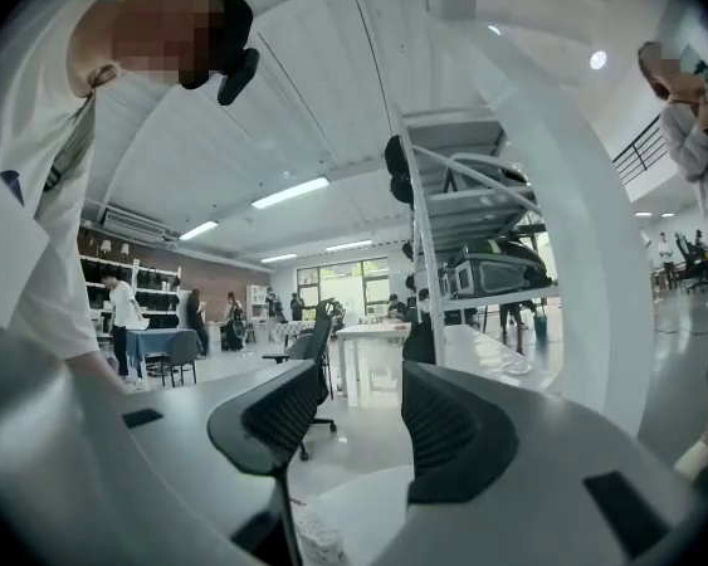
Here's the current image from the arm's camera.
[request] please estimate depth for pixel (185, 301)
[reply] 3.19 m
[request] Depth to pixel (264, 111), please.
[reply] 1.28 m
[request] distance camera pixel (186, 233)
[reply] 2.70 m
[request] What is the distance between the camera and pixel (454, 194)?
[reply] 0.64 m
